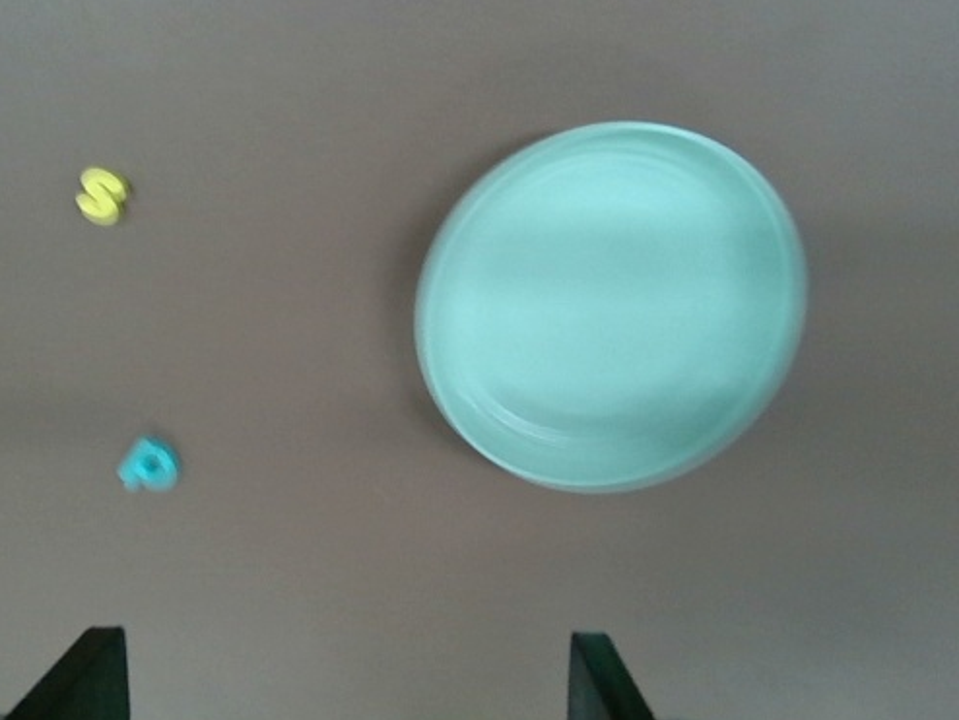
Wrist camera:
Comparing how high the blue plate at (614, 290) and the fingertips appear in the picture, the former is higher.
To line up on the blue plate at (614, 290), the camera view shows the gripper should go up.
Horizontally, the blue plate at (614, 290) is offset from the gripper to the right.
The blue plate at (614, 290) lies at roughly 40.5 cm from the camera.
